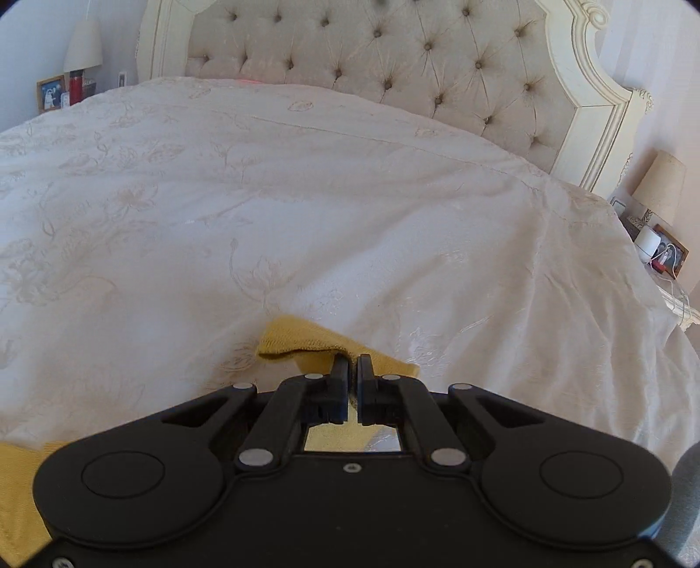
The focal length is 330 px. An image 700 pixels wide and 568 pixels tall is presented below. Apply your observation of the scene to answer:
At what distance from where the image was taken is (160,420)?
6.4 cm

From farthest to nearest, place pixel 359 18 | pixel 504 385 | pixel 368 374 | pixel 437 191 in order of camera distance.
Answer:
pixel 359 18
pixel 437 191
pixel 504 385
pixel 368 374

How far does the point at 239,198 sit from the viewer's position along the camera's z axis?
347mm

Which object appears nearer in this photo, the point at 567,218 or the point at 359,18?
the point at 567,218

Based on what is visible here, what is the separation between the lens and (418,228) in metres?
0.390

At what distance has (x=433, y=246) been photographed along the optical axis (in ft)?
1.250

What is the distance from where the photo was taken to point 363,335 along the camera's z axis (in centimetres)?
27.9

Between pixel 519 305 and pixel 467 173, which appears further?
pixel 467 173

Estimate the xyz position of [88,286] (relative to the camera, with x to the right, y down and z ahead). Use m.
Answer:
(-0.246, 0.000, 0.227)

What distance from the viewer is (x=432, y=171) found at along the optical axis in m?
0.516

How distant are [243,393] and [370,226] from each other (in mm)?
307

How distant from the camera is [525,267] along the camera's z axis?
390mm

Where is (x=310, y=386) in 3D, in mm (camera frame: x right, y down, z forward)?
(-14, 30, 96)

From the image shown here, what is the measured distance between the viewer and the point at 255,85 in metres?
0.691

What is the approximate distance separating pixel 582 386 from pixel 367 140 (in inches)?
20.23

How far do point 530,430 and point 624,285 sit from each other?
0.522 m

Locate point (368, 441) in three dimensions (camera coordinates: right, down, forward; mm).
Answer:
(9, 105, 205)

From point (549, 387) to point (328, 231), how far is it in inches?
11.05

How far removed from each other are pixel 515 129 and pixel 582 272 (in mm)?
611

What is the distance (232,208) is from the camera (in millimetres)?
336

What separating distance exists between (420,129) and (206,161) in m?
0.443

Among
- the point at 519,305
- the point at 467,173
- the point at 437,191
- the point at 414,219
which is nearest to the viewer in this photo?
the point at 519,305

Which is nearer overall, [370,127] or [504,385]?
[504,385]
